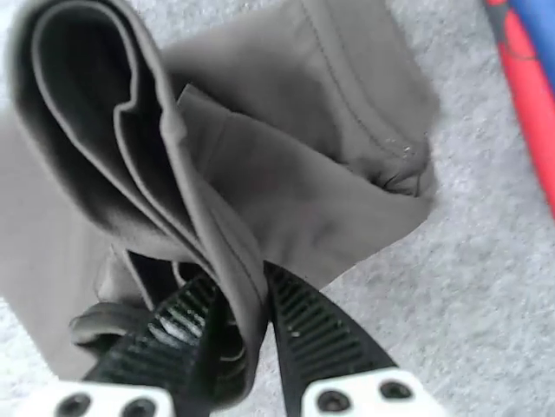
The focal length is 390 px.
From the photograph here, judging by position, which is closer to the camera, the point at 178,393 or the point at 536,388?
the point at 178,393

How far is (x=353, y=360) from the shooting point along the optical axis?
83 millimetres

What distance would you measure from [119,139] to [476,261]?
0.165 m

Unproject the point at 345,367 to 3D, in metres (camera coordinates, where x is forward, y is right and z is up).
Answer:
(0.081, 0.016, -0.033)

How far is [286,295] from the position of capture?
0.108 meters

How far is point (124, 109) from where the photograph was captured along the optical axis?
0.108 metres

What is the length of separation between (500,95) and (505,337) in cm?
11.8

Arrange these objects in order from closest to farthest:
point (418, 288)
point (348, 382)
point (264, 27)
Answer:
point (348, 382), point (264, 27), point (418, 288)

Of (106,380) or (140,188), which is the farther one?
(140,188)

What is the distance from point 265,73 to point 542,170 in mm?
123

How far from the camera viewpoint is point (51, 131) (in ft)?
0.346

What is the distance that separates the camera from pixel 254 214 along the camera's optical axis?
0.163 metres

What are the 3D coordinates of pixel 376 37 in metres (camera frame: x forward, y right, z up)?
(0.155, 0.042, 0.066)

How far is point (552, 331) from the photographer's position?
19.8 cm

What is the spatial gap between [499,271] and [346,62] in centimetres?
12.3

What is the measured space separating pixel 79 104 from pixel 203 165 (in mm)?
57

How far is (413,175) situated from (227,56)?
0.289ft

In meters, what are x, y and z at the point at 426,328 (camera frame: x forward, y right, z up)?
(0.194, 0.077, -0.061)

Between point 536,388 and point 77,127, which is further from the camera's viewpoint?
point 536,388

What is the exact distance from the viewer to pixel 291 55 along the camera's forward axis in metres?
0.148

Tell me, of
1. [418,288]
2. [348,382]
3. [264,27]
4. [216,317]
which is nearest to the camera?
[348,382]

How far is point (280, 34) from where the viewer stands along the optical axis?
0.148m

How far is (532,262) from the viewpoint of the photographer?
187 millimetres
